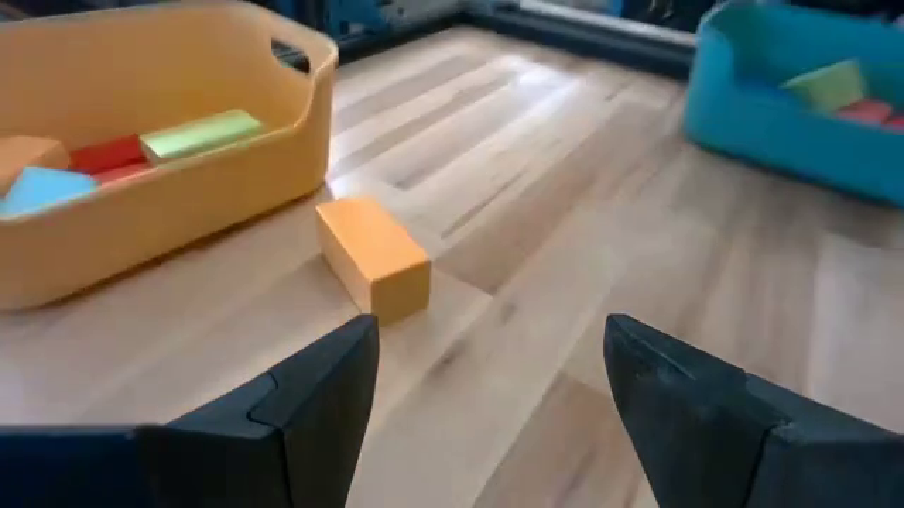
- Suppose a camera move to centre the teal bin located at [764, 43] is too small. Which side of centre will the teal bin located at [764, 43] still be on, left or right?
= right
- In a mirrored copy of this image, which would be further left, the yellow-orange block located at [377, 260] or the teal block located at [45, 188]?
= the yellow-orange block
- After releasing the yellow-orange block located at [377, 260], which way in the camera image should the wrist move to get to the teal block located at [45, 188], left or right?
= left
